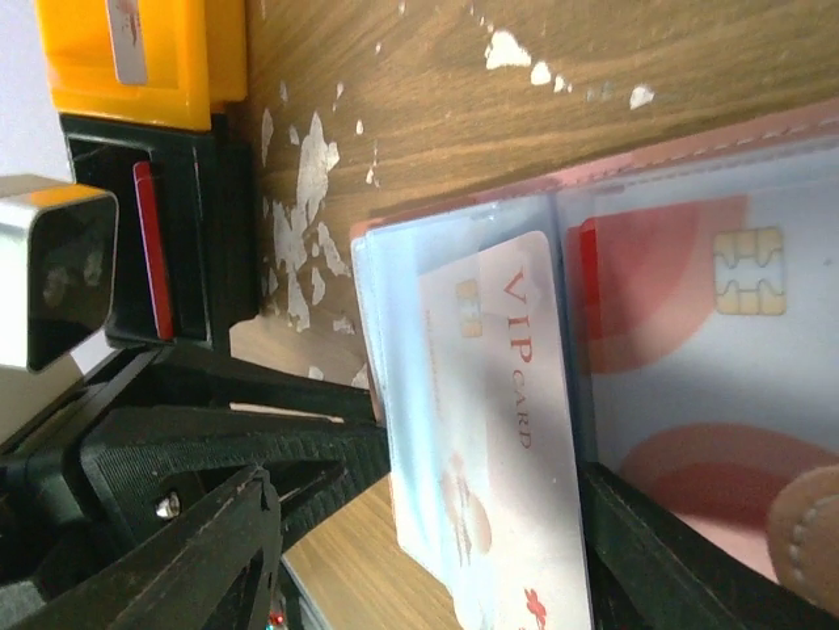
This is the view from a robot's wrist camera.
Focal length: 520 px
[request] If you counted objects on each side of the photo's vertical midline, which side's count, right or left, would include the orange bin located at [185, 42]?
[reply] Left
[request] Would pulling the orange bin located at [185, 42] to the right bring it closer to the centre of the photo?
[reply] Yes
